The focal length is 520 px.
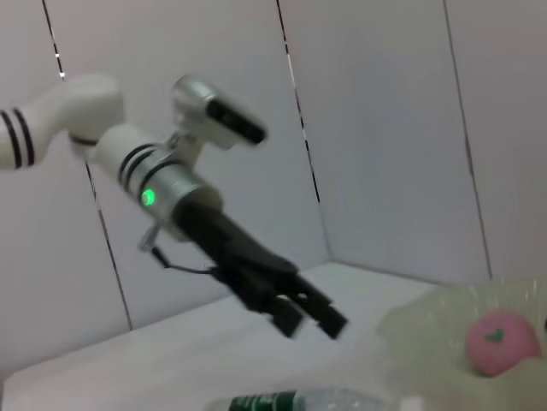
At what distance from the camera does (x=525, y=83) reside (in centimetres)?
56.0

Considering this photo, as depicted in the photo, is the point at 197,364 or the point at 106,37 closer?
the point at 197,364

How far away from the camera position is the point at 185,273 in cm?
94.5

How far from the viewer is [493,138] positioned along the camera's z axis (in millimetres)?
617

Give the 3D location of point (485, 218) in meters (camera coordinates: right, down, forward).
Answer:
(0.262, 0.015, 0.664)

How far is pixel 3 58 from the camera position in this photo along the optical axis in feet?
2.652

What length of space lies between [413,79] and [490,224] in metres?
0.218

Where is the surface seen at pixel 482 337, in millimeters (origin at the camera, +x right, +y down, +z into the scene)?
(192, 124, 494)

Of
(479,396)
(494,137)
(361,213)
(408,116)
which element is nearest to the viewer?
(479,396)

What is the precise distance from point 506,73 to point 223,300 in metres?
0.611

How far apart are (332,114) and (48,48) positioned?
0.475 m

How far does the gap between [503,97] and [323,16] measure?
0.371 meters

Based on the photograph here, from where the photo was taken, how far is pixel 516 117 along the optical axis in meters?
0.581

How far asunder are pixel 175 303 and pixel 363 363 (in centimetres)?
45.7

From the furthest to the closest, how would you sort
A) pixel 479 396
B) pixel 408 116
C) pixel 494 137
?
1. pixel 408 116
2. pixel 494 137
3. pixel 479 396

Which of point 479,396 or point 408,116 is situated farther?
point 408,116

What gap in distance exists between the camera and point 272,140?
38.89 inches

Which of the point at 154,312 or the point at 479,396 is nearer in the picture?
the point at 479,396

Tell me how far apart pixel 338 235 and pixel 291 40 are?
379mm

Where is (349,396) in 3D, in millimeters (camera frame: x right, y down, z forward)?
(54, 146, 402)

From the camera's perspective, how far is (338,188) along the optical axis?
95.8cm

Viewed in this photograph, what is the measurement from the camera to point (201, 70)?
0.926 m

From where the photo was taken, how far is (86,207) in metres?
0.869
